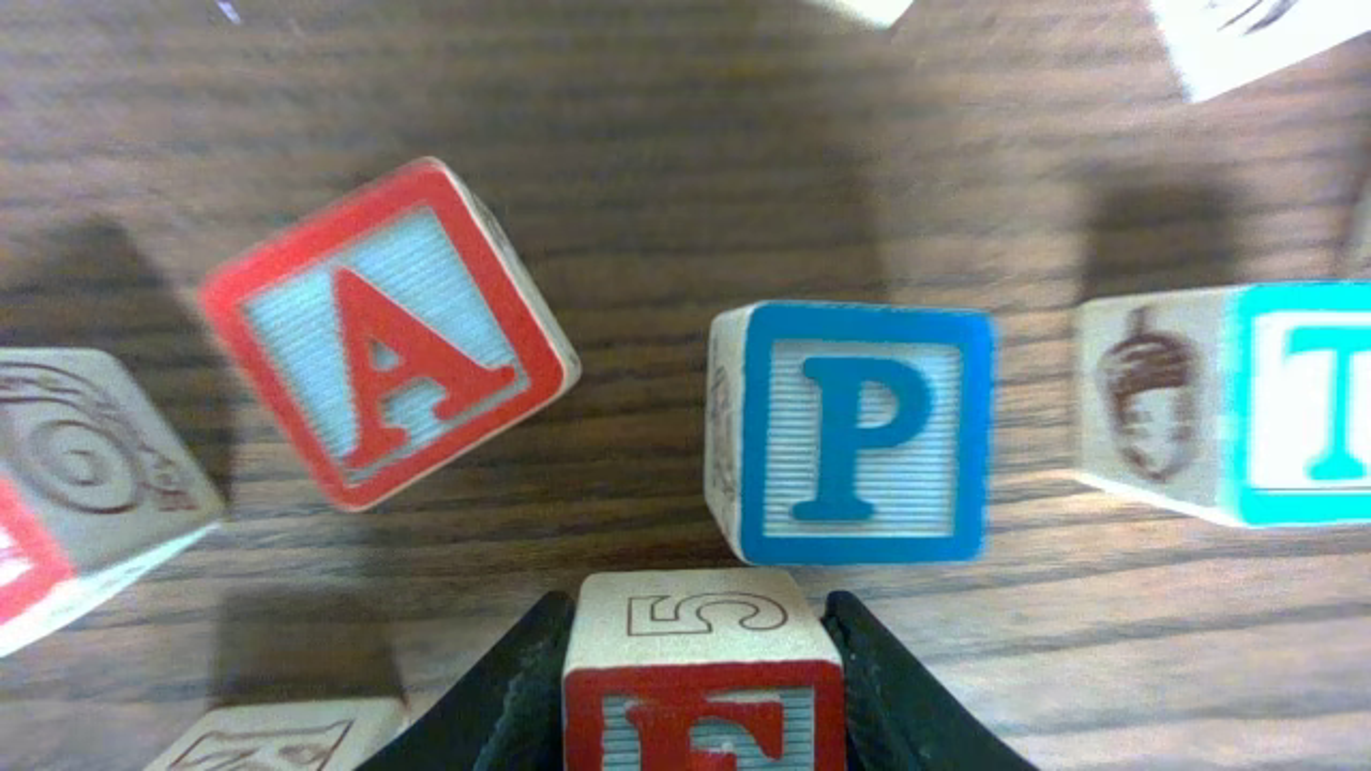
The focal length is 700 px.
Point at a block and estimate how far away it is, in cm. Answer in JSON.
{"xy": [397, 343], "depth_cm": 7.4}
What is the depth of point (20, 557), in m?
0.07
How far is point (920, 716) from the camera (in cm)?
6.4
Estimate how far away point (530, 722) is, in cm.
7.4
